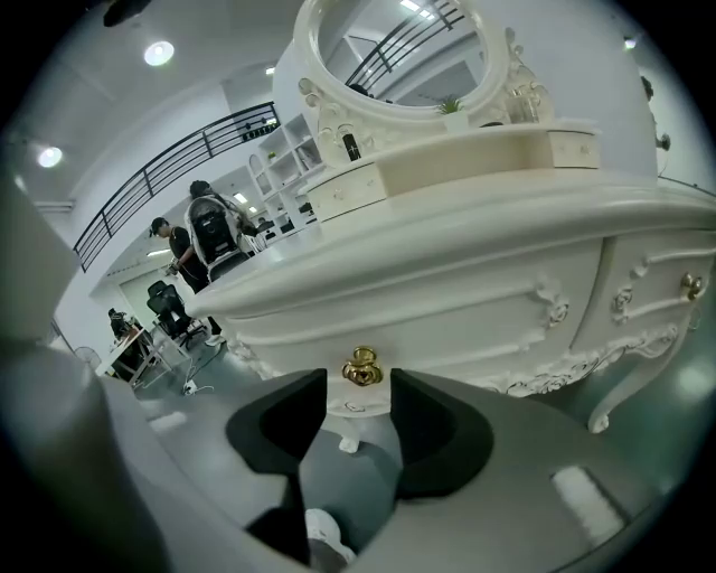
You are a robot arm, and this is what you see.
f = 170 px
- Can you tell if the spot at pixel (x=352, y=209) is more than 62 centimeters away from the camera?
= No.
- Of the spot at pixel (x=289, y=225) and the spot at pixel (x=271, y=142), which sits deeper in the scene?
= spot at pixel (x=289, y=225)
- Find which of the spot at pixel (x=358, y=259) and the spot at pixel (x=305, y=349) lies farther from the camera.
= spot at pixel (x=305, y=349)
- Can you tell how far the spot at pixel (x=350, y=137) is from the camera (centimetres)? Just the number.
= 30.1
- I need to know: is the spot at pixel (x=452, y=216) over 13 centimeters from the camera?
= No.
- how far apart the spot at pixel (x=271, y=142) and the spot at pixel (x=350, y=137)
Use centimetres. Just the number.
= 203.1
